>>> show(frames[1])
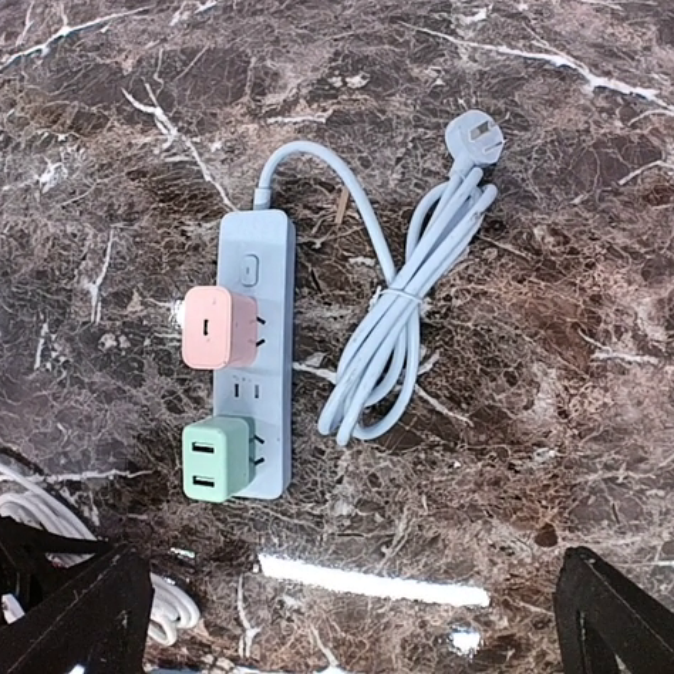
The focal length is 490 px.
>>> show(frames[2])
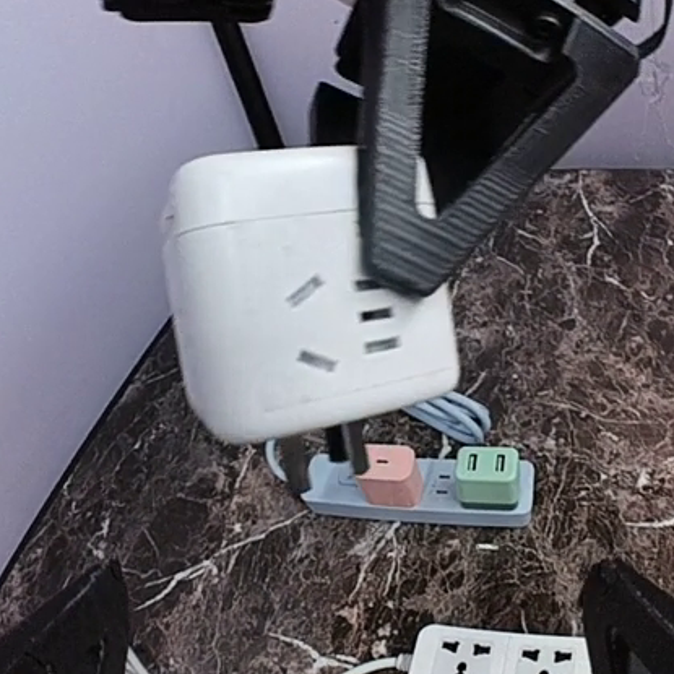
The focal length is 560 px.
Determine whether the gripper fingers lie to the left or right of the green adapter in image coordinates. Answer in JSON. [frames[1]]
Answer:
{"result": "right"}
